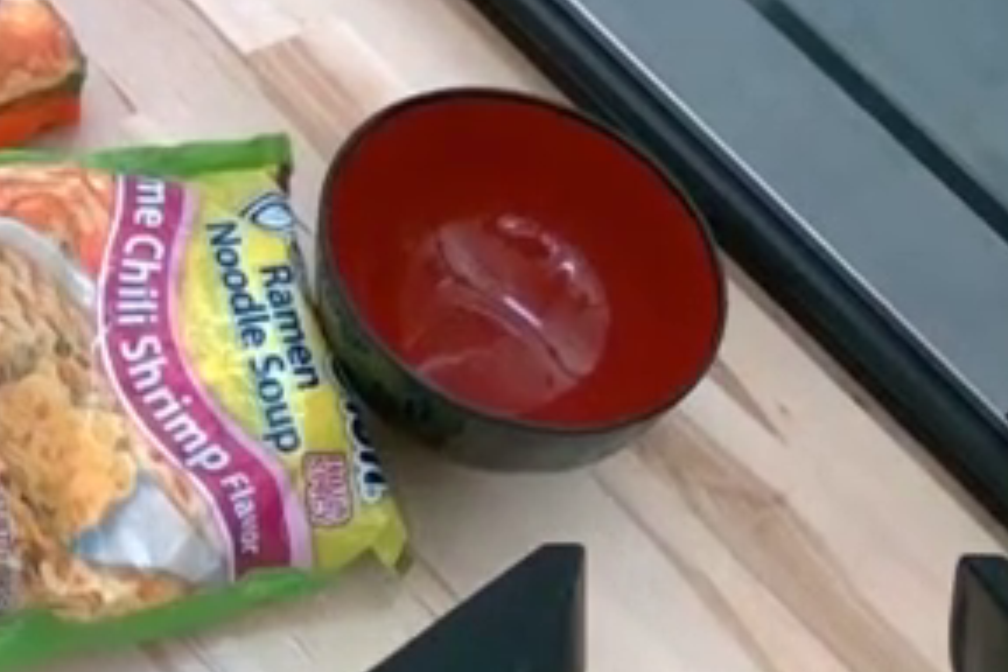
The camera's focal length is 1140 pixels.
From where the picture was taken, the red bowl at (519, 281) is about 33.9 cm away.
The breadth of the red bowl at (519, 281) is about 11.6 cm.
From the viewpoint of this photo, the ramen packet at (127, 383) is 27.8 cm away.
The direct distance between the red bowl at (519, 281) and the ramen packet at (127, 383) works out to 11.2 cm.
